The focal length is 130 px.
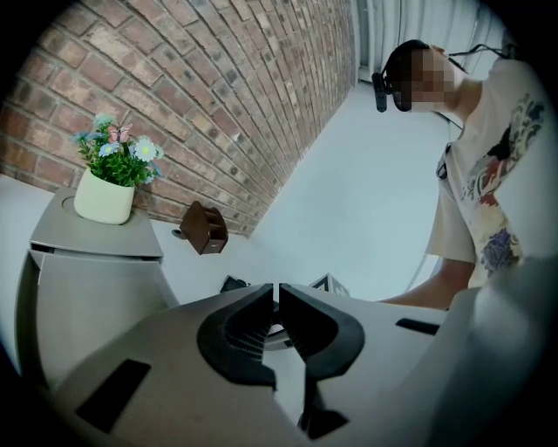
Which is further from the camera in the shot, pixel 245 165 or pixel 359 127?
pixel 359 127

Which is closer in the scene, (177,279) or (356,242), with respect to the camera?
(177,279)

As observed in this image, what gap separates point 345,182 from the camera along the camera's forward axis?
807 millimetres

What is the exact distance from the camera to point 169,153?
0.958 feet

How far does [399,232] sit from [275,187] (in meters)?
0.852

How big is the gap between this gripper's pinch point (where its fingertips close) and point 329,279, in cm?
14.6

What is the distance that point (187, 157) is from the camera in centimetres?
34.2

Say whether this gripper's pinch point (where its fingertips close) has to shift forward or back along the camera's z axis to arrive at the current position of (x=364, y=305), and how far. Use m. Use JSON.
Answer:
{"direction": "back", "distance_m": 0.051}

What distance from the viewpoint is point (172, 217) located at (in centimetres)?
40.3

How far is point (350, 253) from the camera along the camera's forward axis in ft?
2.387

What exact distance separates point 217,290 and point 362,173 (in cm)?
100.8

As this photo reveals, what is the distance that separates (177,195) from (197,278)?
0.938 ft

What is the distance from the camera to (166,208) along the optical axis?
370 mm

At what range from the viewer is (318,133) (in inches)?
34.99

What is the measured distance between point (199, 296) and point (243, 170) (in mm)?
512

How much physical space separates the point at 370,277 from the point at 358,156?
2.665 feet

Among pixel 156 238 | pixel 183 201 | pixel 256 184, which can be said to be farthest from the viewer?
pixel 256 184

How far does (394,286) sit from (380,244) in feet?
0.943

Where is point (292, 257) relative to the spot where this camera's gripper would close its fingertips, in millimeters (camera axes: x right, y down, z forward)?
(88, 179, 723)

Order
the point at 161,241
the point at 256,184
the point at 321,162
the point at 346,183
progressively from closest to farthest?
the point at 161,241 → the point at 256,184 → the point at 346,183 → the point at 321,162

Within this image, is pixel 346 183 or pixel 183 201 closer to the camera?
pixel 183 201

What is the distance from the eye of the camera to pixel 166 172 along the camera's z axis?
315 millimetres

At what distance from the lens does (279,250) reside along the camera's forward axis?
2.839 ft

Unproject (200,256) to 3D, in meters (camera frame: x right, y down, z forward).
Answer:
(-0.241, 0.110, 0.374)

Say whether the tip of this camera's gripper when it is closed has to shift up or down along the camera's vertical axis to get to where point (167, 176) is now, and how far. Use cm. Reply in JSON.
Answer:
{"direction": "up", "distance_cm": 19.0}

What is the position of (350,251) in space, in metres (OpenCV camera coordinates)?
(0.444, 0.186, 0.730)

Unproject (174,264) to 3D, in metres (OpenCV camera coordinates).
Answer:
(-0.252, 0.107, 0.267)
